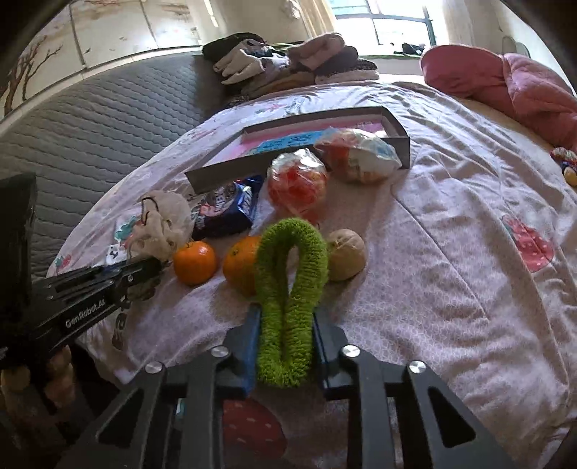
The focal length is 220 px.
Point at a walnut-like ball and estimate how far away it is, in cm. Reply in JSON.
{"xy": [346, 254], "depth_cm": 12.7}
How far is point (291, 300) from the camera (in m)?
0.104
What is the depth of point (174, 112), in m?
0.863
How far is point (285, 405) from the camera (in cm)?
9.4
